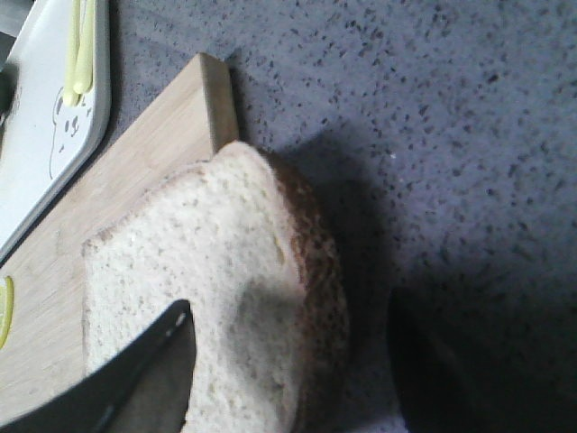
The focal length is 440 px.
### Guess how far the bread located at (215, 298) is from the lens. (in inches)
5.4 inches

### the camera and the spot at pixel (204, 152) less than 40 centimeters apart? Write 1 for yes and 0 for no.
1

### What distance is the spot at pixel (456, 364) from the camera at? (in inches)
3.1 inches

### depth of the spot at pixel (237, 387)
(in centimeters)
12.5 centimeters

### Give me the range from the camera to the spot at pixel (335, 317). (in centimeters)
11.7 centimeters

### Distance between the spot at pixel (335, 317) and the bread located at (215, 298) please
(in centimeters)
4.0 centimeters

